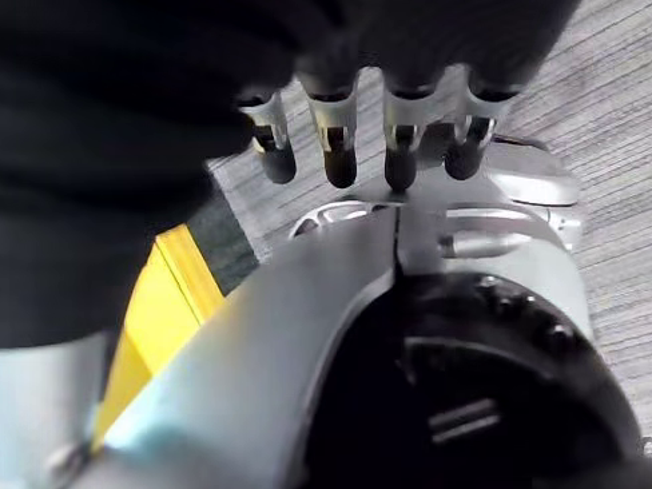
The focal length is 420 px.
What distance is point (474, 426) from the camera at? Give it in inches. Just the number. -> 3.8
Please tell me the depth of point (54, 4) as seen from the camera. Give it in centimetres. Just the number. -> 4.1
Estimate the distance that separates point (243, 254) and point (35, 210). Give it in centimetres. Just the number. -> 64.8
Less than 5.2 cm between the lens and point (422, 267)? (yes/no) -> no
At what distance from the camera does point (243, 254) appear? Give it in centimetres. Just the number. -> 68.7
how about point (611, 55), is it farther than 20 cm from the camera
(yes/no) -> yes
